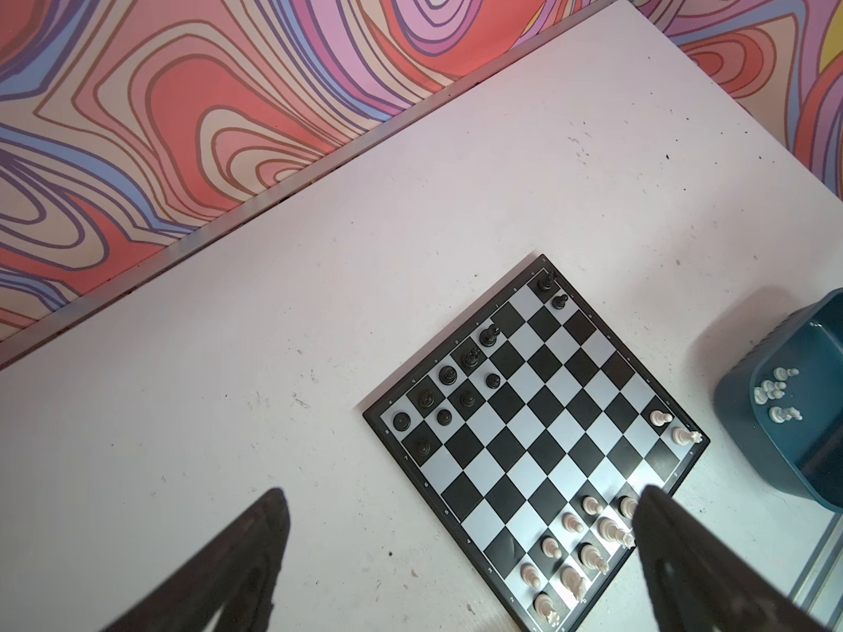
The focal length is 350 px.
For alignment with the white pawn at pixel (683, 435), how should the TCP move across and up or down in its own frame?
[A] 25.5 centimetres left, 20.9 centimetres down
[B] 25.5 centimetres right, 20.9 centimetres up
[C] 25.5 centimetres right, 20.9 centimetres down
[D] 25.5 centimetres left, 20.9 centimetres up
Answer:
[C] 25.5 centimetres right, 20.9 centimetres down
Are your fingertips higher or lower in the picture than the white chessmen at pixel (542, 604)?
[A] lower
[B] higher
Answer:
[B] higher
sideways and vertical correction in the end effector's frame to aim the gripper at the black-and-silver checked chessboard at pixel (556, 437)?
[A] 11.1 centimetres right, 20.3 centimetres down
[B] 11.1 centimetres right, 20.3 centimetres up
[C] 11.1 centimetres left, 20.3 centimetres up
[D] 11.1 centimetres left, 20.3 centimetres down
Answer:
[A] 11.1 centimetres right, 20.3 centimetres down
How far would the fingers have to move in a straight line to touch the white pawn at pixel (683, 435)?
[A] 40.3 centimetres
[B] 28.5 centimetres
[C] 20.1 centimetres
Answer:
[A] 40.3 centimetres
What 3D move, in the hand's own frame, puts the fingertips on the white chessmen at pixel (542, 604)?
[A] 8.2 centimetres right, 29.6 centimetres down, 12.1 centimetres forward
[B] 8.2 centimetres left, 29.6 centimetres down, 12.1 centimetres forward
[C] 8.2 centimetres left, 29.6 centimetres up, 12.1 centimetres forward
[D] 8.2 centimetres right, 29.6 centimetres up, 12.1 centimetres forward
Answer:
[A] 8.2 centimetres right, 29.6 centimetres down, 12.1 centimetres forward
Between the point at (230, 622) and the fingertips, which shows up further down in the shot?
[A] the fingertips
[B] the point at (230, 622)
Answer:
[B] the point at (230, 622)
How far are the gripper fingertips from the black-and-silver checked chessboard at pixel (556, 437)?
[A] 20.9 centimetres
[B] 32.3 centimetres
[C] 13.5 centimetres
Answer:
[B] 32.3 centimetres
